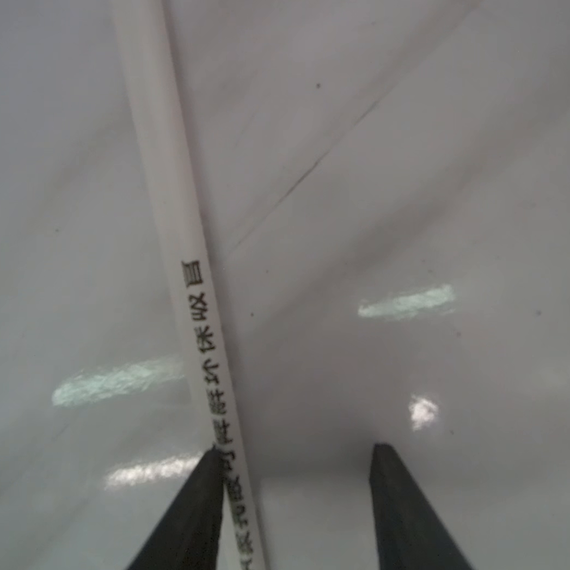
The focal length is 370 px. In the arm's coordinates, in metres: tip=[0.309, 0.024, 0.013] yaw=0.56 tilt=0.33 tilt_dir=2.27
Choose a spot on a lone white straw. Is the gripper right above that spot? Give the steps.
Lone white straw: pixel (167, 182)
Spot straight below the gripper: (297, 479)
Error right in the image ≈ -0.031 m
Error up in the image ≈ 0.071 m
Image right, in the arm's axes = (cos(yaw), sin(yaw)) = (cos(0.56), sin(0.56)) = (0.847, 0.531)
Image up, in the arm's axes = (-sin(yaw), cos(yaw)) = (-0.531, 0.847)
Move = error right * image right + error up * image up = -0.031 * (0.847, 0.531) + 0.071 * (-0.531, 0.847) = (-0.064, 0.044) m
Goal = tip + move = (0.309, 0.024) + (-0.064, 0.044) = (0.245, 0.068) m
Length of the move = sqrt((-0.064)^2 + 0.044^2) = 0.078 m
Lined up (within 0.02 m)? 0.078 >= 0.02, so no
